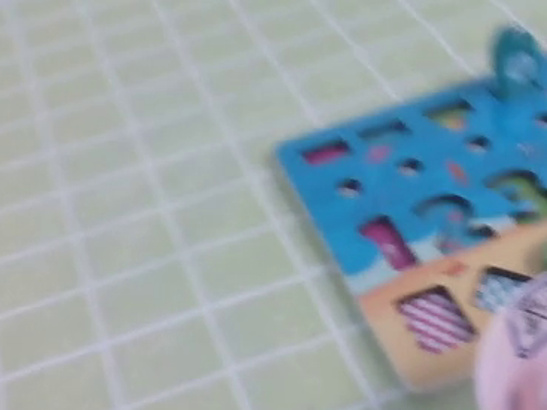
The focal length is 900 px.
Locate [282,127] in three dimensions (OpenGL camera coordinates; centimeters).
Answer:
(0.5, 4.5, -52.6)

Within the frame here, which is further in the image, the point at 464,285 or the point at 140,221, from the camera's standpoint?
the point at 140,221

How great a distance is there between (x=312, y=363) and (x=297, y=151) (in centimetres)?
15.0

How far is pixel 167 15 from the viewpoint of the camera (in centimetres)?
65.8

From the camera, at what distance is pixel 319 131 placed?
50.8cm

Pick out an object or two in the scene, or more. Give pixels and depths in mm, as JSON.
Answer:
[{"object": "board", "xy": [321, 184], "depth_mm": 470}]

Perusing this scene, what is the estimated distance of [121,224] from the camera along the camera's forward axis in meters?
0.480

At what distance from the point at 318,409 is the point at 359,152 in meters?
0.168

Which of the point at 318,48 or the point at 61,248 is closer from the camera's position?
the point at 61,248

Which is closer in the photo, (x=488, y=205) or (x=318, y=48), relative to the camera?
(x=488, y=205)

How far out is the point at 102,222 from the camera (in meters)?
0.484

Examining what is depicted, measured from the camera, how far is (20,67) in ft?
2.076

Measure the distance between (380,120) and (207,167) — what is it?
10.0cm

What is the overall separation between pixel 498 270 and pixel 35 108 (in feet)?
1.075

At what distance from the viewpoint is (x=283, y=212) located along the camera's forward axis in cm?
46.4

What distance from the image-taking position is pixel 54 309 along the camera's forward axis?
1.434 feet

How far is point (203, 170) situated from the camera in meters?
0.505

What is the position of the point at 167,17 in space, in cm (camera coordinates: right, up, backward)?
(-7.4, 13.3, -65.6)
